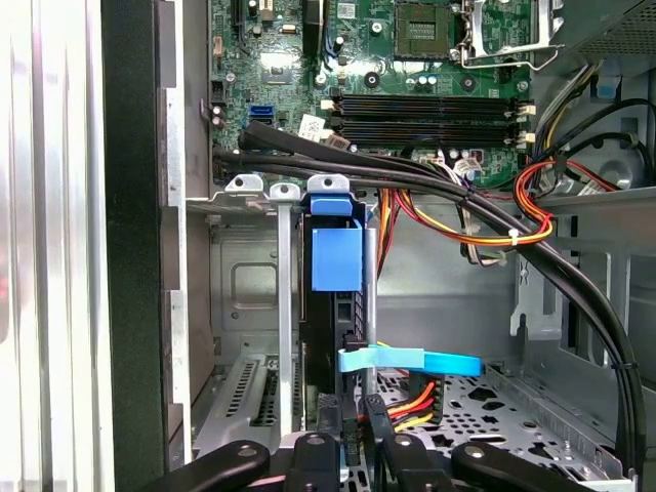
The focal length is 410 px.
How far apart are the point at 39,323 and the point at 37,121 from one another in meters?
0.157

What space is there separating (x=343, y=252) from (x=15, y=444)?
334 mm

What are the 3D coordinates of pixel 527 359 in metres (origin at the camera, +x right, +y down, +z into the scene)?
(0.160, 0.087, 0.324)

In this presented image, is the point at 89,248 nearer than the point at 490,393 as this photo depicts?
No

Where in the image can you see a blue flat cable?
[410, 362]

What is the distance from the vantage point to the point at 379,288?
33.1cm

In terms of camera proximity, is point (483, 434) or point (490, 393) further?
point (490, 393)

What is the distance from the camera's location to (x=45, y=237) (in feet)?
1.024

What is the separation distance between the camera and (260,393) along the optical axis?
9.71 inches

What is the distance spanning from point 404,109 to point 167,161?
0.205 metres

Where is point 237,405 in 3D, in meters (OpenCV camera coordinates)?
(-0.052, 0.088, 0.229)

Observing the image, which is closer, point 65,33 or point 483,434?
point 483,434

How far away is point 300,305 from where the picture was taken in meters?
0.172

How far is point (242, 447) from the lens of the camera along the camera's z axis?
0.345ft

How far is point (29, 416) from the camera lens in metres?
0.319

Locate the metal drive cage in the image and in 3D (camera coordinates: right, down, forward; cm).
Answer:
(251,298), at (-6.1, 3.8, 32.1)

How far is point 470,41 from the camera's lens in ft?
0.990

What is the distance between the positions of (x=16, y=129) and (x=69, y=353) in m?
0.177

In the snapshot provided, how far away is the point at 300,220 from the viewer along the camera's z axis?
17.1 cm

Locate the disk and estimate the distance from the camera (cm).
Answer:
[336,306], 17.3 cm
